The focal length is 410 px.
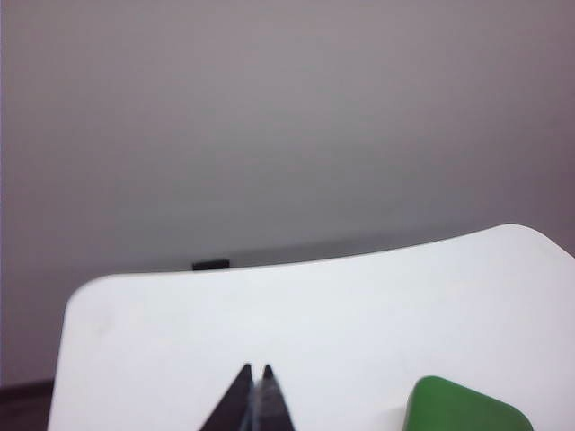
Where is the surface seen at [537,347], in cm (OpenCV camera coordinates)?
(28.5, 15.5, 48.1)

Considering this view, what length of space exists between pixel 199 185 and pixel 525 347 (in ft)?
1.98

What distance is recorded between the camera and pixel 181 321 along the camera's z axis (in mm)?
455

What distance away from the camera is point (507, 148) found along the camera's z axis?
99.4cm

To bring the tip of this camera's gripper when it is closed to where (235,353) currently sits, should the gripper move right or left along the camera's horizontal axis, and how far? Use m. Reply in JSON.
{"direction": "left", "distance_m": 0.053}

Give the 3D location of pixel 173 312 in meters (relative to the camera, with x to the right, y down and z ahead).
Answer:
(-0.138, 0.109, 0.464)

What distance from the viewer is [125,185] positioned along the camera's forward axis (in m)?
0.76

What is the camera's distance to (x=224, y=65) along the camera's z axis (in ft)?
2.25

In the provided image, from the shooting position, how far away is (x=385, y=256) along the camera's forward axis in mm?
594

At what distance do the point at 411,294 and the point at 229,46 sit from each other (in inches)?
19.03

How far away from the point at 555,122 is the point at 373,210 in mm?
491

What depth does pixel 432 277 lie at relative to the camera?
0.57 metres

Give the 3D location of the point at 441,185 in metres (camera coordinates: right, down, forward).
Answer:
(0.359, -0.076, 1.002)

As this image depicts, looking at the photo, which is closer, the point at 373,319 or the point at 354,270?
the point at 373,319

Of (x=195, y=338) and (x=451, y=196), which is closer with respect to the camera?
(x=195, y=338)

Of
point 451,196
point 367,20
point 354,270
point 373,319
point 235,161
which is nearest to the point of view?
point 373,319

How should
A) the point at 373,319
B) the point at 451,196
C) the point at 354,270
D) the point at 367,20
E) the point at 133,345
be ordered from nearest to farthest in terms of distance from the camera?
1. the point at 133,345
2. the point at 373,319
3. the point at 354,270
4. the point at 367,20
5. the point at 451,196

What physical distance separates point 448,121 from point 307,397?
27.97 inches

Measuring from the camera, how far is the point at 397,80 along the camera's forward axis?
2.637 feet

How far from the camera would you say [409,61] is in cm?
78.9

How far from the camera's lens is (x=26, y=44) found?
0.59m

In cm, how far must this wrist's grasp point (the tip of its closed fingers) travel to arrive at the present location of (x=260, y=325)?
37.9

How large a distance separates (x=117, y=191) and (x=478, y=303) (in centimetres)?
63.5

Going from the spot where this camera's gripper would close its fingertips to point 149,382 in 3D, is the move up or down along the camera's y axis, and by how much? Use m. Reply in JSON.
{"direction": "down", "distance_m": 0.120}

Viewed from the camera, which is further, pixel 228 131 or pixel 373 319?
pixel 228 131

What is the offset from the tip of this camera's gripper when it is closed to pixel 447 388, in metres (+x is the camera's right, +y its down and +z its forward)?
(0.145, 0.115, 0.269)

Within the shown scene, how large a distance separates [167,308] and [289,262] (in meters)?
0.56
